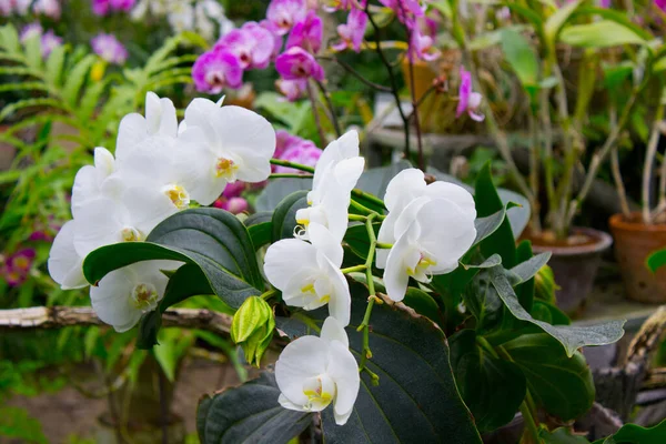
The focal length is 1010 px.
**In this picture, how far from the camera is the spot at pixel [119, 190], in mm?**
~918 millimetres.

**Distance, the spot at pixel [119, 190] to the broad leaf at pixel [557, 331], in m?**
~0.407 metres.

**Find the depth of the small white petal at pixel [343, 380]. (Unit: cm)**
~80.8 centimetres.

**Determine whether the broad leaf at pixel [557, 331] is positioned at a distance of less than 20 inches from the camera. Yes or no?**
No.

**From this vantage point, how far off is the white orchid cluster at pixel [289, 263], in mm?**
~836 millimetres.

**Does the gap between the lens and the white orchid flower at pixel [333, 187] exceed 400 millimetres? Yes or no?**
Yes.

